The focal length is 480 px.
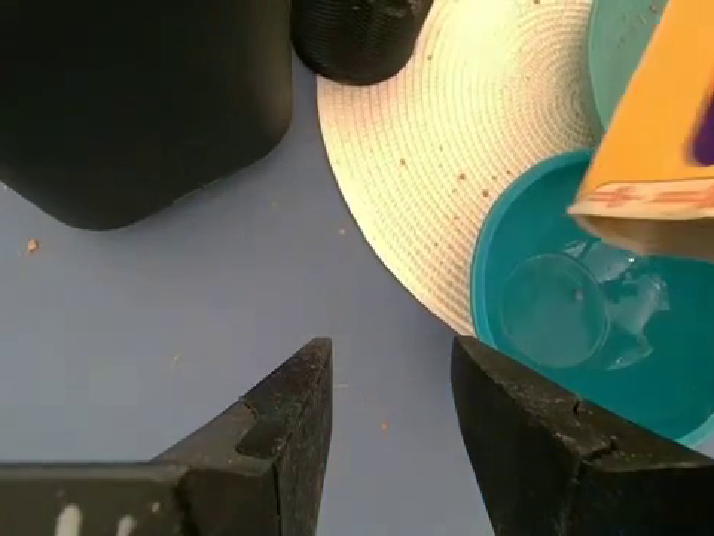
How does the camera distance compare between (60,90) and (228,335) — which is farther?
(228,335)

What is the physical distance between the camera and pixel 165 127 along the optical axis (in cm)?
20.0

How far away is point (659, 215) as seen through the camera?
167mm

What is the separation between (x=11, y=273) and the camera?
0.25 metres

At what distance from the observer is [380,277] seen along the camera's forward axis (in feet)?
0.95

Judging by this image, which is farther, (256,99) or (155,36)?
(256,99)

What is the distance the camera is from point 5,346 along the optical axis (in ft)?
0.81

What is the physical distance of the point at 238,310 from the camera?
27.2 centimetres

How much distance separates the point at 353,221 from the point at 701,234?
0.586 feet

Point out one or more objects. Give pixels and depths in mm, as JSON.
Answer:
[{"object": "bowl", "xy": [664, 358], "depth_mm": 264}]

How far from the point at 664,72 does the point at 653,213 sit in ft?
0.26

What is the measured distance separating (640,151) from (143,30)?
0.19m

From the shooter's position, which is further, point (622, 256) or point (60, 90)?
point (622, 256)

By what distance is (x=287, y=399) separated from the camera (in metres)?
0.07

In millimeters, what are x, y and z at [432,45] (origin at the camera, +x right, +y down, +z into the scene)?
(50, -149, 323)

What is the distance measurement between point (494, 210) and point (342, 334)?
0.11m

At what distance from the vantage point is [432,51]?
12.70 inches

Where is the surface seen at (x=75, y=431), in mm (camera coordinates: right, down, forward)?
(-146, 84, 246)
